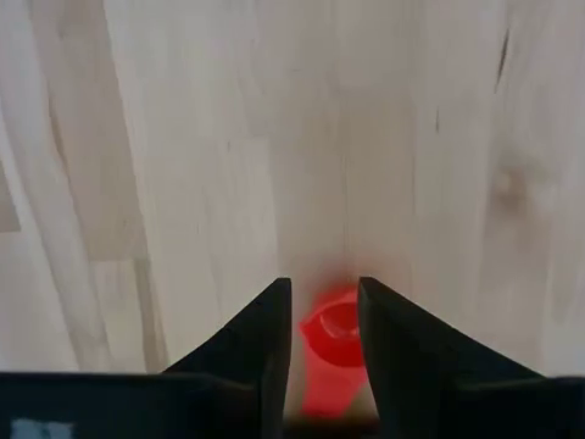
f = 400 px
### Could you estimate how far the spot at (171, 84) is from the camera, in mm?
~247mm

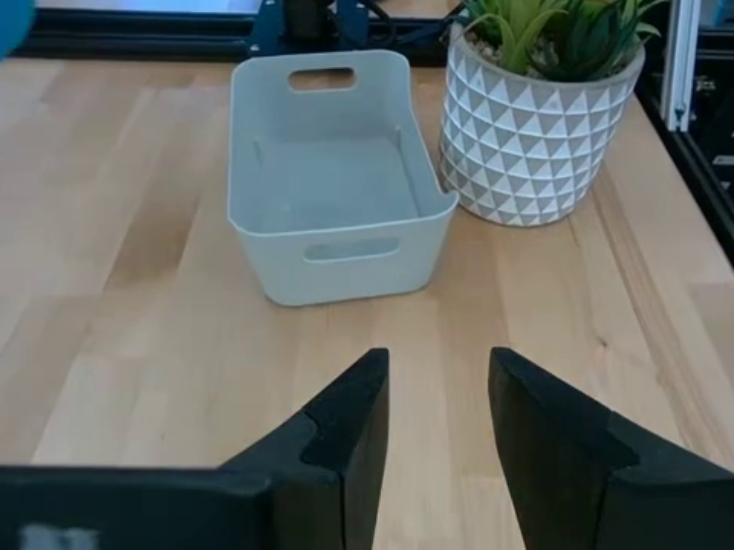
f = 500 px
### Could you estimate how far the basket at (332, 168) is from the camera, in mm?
~432mm

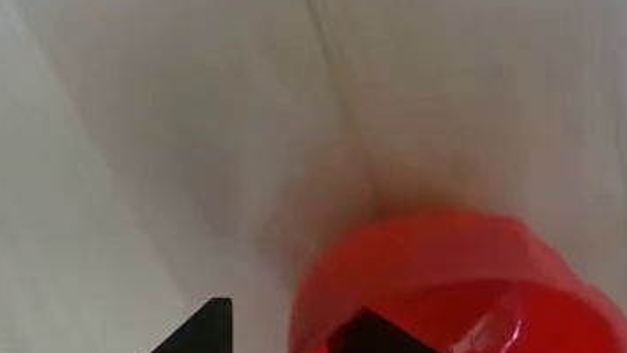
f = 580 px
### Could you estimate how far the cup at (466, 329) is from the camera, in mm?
~119mm

